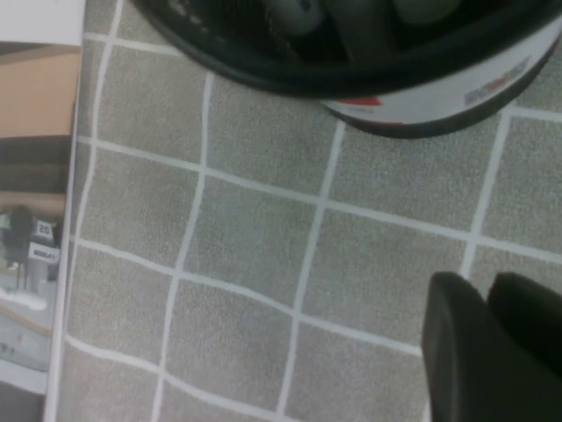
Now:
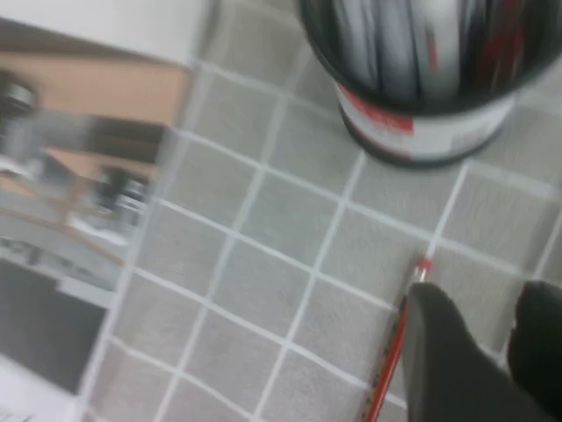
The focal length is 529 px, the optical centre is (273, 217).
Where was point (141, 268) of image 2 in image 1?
[72, 336]
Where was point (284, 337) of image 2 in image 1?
[273, 411]
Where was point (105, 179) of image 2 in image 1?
[4, 223]
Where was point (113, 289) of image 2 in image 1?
[45, 369]
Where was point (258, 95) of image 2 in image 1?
[172, 65]
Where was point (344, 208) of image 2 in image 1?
[324, 212]
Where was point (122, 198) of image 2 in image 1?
[30, 246]
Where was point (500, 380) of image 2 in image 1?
on the gripper
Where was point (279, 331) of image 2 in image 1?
[264, 404]
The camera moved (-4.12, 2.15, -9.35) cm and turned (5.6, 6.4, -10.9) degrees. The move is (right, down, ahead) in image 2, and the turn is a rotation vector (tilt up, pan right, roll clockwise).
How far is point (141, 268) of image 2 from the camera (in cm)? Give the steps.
In image 1: (72, 336)
Lens distortion: small
With the camera's turn undone = (72, 336) rotated by (-5.6, -6.4, 10.9) degrees = (-31, 350)
Disparity in x = -31 - 141 = -172 px
Pixels from centre = -31 - 273 = -304 px
Depth = (focal length × move right - pixels from centre × move ahead) / disparity = (529 × (-4.12) - (-304) × (-9.35)) / (-172) = (-2179.48 - 2842.4) / (-172) = -5021.88 / (-172) = 29.2 cm
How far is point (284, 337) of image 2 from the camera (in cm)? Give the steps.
In image 1: (273, 411)
Lens distortion: small
With the camera's turn undone = (273, 411) rotated by (-5.6, -6.4, 10.9) degrees = (169, 465)
Disparity in y = 465 - 337 = 128 px
Pixels from centre = 465 - 217 = 248 px
Depth = (focal length × move down - pixels from centre × move ahead) / disparity = (529 × 2.15 - 248 × (-9.35)) / 128 = (1137.35 - (-2318.8)) / 128 = 3456.15 / 128 = 27.0 cm
